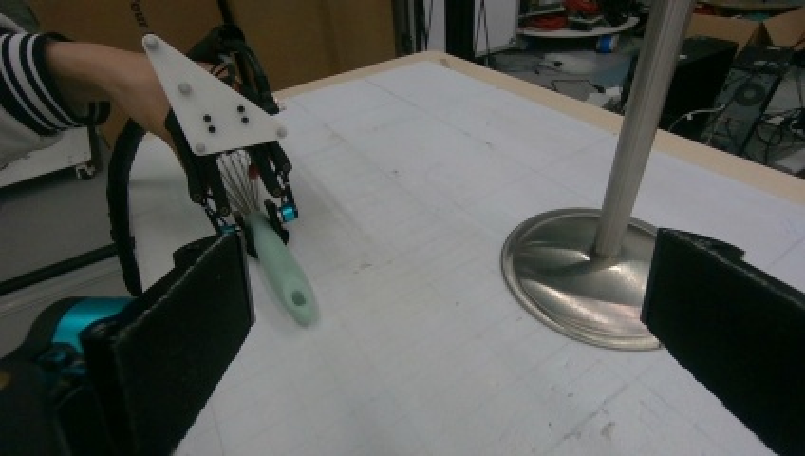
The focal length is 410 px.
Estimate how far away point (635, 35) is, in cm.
286.4
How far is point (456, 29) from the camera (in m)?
1.480
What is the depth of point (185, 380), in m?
0.067
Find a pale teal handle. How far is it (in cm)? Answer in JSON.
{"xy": [283, 272], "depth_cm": 30.6}
